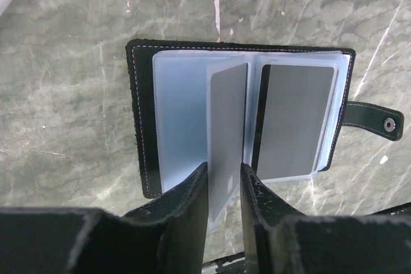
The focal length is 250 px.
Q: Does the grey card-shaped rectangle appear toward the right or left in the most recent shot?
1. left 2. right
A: 2
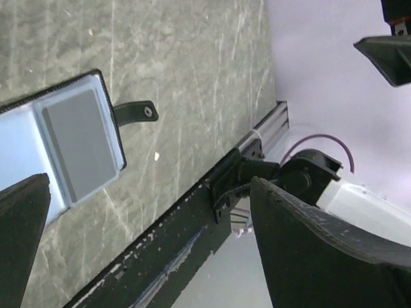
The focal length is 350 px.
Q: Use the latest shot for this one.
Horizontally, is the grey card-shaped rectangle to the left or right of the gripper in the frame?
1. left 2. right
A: 1
